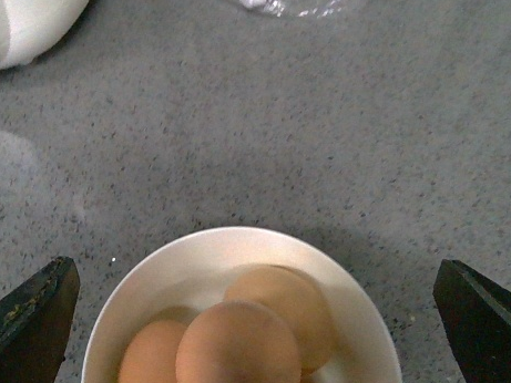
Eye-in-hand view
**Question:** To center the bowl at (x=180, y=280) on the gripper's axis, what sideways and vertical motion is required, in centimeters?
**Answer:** The alignment correction needed for the bowl at (x=180, y=280) in the gripper frame is 2.2 centimetres to the left and 7.5 centimetres down.

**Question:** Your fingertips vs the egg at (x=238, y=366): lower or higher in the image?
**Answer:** The fingertips are higher in the image.

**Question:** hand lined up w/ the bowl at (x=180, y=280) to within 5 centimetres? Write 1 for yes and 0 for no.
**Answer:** 0

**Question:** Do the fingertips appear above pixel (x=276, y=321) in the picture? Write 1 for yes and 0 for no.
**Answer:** 1.

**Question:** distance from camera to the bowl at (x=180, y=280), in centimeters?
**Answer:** Seen from the camera, the bowl at (x=180, y=280) lies at a depth of 20.3 centimetres.

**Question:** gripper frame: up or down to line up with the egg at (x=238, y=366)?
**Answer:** To aim directly at the egg at (x=238, y=366), the end effector must shift, in its own frame, down.

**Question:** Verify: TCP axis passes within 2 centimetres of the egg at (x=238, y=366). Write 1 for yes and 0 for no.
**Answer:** 0

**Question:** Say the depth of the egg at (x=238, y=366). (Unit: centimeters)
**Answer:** The range from the camera to the egg at (x=238, y=366) is 13.4 centimetres.

